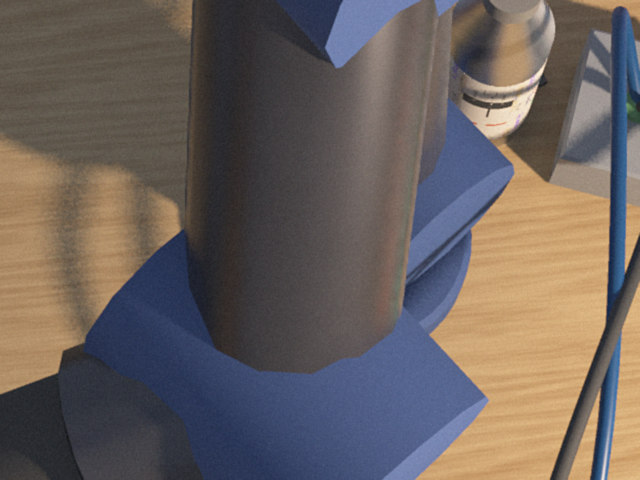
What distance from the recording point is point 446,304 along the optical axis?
3.117 ft

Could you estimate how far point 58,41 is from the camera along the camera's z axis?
3.372ft

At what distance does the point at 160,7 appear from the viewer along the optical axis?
1035mm

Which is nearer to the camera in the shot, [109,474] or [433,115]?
[109,474]

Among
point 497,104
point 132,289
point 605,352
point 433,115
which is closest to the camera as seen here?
point 132,289

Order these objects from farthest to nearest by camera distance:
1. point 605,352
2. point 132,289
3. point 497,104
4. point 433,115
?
1. point 497,104
2. point 605,352
3. point 433,115
4. point 132,289

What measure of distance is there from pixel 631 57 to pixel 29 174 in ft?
1.149

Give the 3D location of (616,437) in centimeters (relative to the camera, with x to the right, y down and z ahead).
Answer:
(16.5, 11.0, 96.3)

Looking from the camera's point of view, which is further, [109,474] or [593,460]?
[593,460]

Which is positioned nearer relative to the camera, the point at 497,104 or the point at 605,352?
the point at 605,352

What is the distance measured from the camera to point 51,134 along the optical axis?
1.010m

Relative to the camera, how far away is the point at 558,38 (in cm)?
103.4

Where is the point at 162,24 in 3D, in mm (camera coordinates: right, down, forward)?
(-94, -129, 1032)

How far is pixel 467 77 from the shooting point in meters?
0.923

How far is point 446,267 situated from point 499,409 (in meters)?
0.086

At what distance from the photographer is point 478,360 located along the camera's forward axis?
0.975 metres

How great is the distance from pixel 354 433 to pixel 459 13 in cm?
39.8

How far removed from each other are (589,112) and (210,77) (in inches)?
19.18

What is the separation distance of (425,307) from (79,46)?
10.42 inches

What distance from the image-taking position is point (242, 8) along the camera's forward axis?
1.630 ft

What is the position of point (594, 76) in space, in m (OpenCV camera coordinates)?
(0.155, -0.093, 0.976)

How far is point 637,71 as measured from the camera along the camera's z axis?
95.8 cm

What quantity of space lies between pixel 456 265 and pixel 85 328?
212 mm
